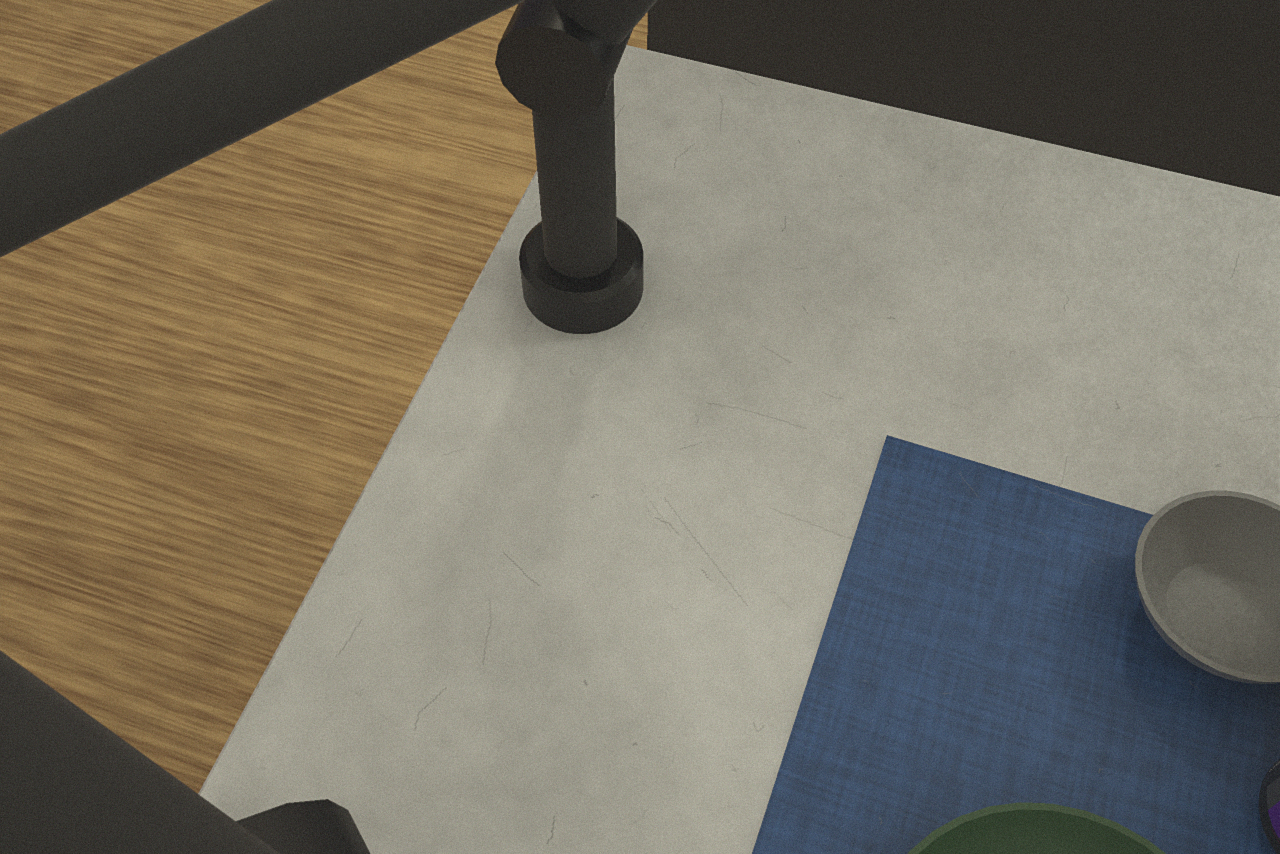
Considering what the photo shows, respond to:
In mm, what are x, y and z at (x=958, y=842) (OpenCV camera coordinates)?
(133, 173, 548)

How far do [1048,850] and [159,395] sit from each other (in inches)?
49.42

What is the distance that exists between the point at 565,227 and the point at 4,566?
1016 mm

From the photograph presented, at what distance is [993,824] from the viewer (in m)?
0.549

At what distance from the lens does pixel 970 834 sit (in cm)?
54.9

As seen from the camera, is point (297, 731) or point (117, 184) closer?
point (117, 184)

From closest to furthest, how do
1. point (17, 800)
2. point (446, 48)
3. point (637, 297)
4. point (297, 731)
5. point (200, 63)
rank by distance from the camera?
point (17, 800) → point (200, 63) → point (297, 731) → point (637, 297) → point (446, 48)

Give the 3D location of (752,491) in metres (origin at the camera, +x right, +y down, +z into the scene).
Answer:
(0.058, 0.033, 0.677)

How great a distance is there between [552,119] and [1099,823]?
0.393m

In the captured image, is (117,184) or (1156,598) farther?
(1156,598)

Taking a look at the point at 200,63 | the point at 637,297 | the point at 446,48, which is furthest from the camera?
the point at 446,48

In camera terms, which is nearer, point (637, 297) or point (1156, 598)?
point (1156, 598)

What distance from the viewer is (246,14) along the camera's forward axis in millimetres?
499

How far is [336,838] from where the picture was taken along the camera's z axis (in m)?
0.420

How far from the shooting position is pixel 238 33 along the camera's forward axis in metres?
0.491

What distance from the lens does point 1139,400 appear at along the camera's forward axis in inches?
27.93

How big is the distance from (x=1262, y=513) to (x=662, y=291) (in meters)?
0.333

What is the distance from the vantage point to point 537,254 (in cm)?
72.1

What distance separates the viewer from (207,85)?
0.490m

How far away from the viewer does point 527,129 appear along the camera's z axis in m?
1.797

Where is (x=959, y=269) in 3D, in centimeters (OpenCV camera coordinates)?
(18.5, -9.1, 76.1)

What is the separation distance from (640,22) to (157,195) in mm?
723

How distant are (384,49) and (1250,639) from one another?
0.475 m
